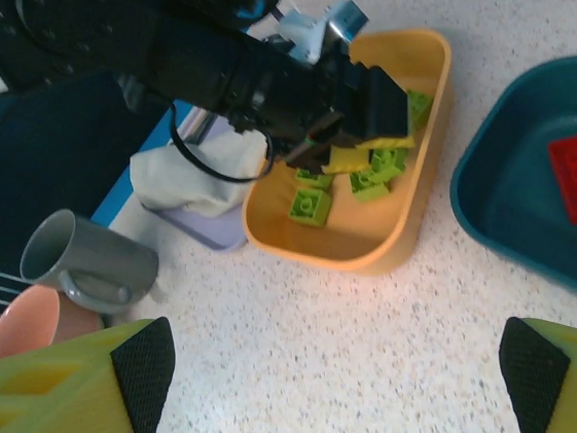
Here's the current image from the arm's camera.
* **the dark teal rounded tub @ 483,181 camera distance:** 0.327 m
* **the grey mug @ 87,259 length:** 0.136 m
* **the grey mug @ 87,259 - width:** 0.085 m
